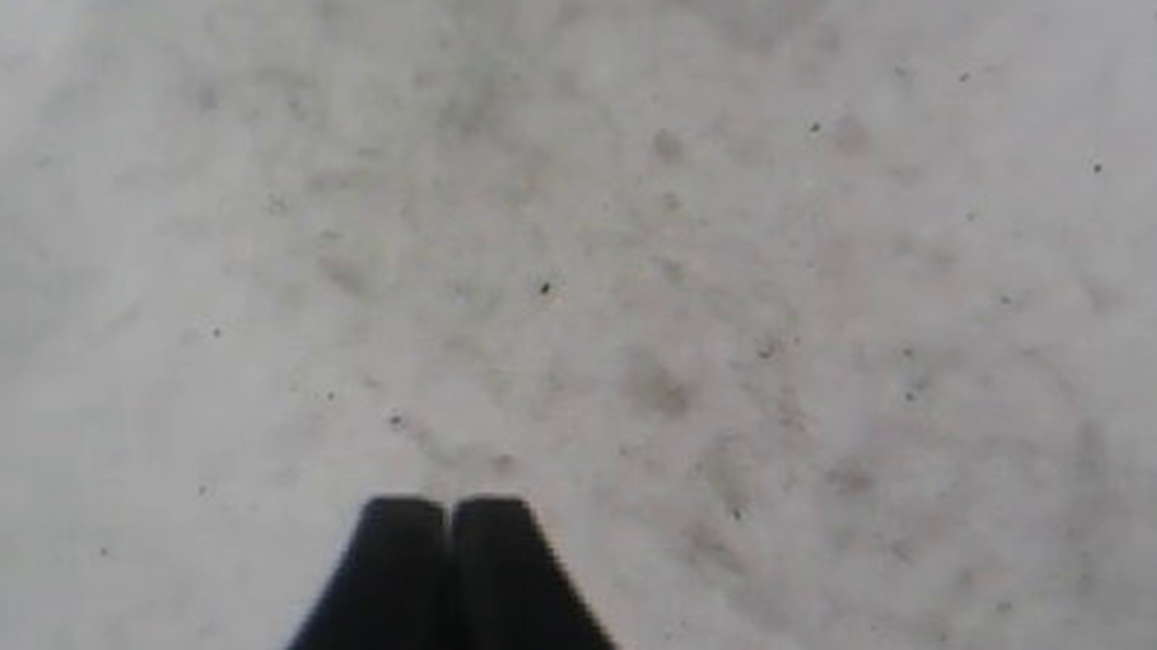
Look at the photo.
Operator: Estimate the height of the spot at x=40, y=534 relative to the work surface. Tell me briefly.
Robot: It's 0.0 centimetres up.
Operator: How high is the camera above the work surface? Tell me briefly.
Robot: The camera is at 36.8 centimetres.
